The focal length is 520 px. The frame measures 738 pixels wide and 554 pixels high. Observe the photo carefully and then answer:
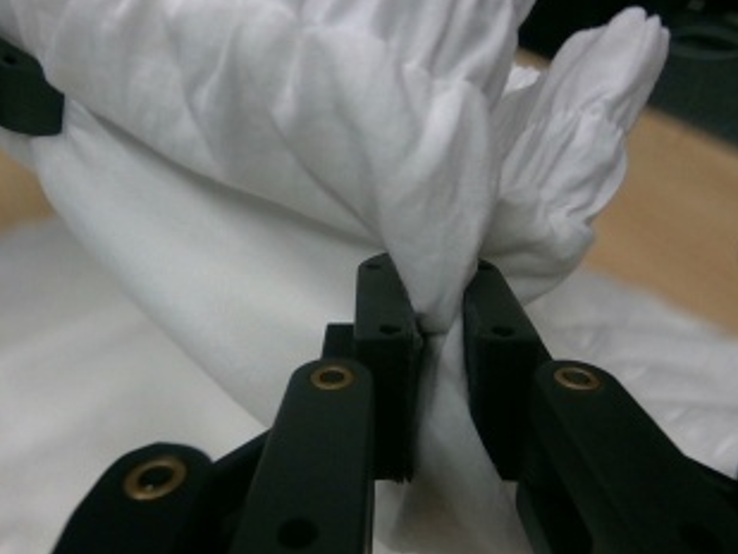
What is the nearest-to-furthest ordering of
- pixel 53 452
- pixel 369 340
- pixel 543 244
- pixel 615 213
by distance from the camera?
pixel 369 340
pixel 543 244
pixel 53 452
pixel 615 213

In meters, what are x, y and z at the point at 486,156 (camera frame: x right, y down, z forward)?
(0.020, -0.021, 0.090)

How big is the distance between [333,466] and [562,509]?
0.109ft

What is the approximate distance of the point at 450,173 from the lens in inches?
3.46

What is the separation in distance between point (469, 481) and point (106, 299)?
29.4 centimetres

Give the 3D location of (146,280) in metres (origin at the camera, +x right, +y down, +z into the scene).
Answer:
(-0.056, 0.001, 0.130)

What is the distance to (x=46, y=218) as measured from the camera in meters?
0.37

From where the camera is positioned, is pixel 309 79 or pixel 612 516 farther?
pixel 309 79

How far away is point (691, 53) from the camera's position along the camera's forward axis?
1753 millimetres

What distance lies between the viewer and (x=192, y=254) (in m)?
0.13

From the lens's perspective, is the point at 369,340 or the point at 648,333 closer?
the point at 369,340

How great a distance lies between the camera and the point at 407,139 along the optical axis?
8.7 cm

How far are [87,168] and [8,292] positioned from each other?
0.814ft

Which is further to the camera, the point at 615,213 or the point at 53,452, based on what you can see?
the point at 615,213

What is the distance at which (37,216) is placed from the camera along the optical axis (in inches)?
14.70

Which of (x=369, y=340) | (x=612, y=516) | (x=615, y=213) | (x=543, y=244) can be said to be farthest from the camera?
(x=615, y=213)

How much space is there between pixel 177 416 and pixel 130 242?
155 millimetres

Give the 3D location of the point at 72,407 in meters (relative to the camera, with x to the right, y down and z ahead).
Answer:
(-0.153, 0.067, 0.267)

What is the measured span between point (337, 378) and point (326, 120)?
0.05 m

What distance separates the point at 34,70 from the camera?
0.12 meters

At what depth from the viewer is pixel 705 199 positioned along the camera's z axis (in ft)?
1.18

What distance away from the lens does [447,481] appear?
8.3 cm

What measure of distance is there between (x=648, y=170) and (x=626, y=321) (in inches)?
5.97
